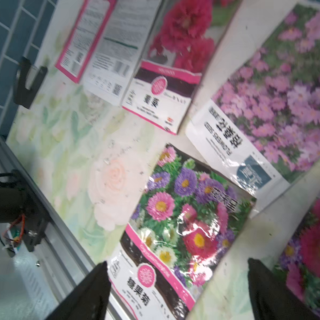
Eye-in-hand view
The gripper's remaining advance to be level with the aster seed packet at pixel column 181, row 222 is 3.2 in.
